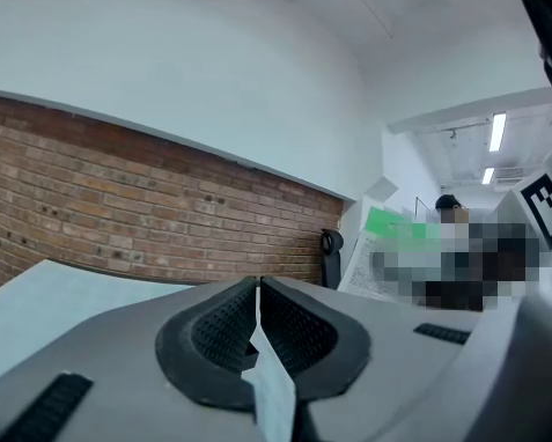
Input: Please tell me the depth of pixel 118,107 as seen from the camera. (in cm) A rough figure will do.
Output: 43 centimetres
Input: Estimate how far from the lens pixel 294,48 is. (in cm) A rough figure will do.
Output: 89 centimetres
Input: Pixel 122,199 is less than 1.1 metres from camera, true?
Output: yes
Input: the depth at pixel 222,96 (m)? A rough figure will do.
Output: 0.67 metres
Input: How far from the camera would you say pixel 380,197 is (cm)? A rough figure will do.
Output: 146 centimetres
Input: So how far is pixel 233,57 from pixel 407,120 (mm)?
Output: 1483 millimetres
